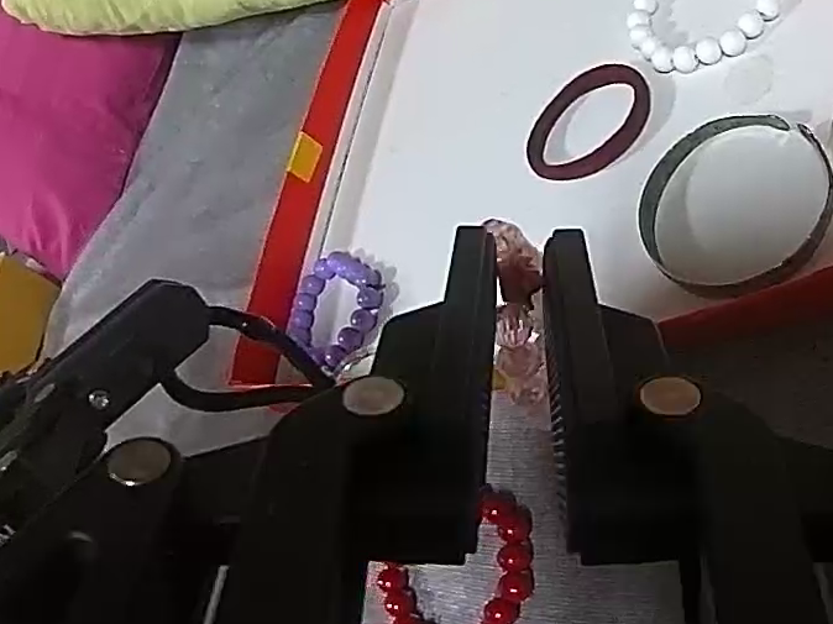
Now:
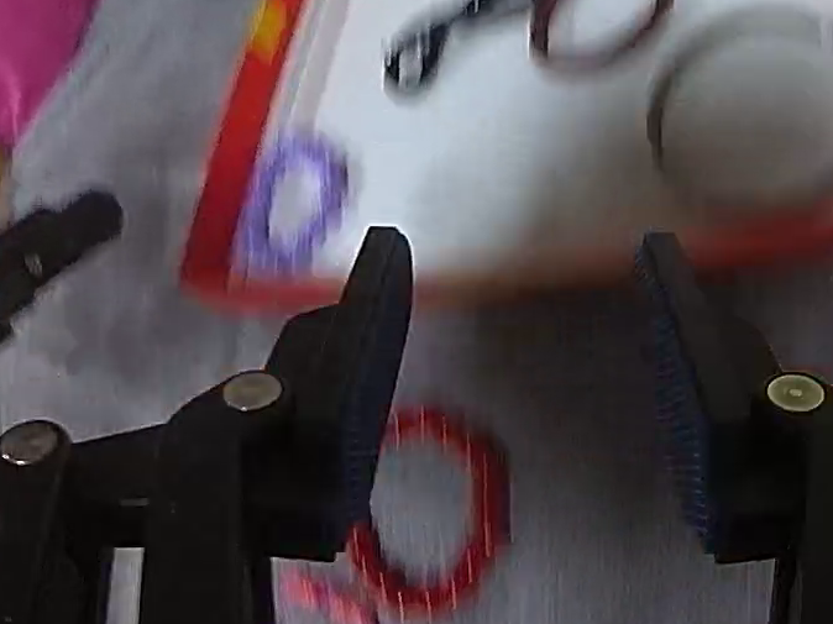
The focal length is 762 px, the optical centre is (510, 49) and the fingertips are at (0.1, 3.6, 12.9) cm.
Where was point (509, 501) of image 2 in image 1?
[532, 559]
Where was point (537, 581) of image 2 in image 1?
out of view
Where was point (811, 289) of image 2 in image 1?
[789, 353]
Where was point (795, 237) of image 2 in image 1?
[766, 303]
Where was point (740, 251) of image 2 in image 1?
[718, 320]
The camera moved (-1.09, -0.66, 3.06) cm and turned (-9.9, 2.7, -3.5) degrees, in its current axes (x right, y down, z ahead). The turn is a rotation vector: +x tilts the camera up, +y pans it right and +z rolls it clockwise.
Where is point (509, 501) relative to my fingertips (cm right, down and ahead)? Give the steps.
Same point in image 1: (532, 559)
Lens distortion: too large to triangulate
Estimated depth: about 17.3 cm
Right of the camera: about 0.0 cm
Down from the camera: about 11.7 cm
From the fingertips = (right, down, depth) - fingertips = (0.0, 11.7, 17.3) - (0.1, 3.6, 12.9) = (-0.1, 8.1, 4.4) cm
If I closed now, would that point be between the fingertips? no
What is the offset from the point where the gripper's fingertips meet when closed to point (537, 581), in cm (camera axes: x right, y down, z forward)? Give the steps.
Same point in image 1: out of view, so can't triangulate
Estimated depth: about 15.6 cm
Right of the camera: about 0.7 cm
Down from the camera: about 13.3 cm
From the fingertips = (right, down, depth) - fingertips = (0.7, 13.3, 15.6) - (0.1, 3.6, 12.9) = (0.6, 9.7, 2.7) cm
If I closed now, would that point be between the fingertips? no
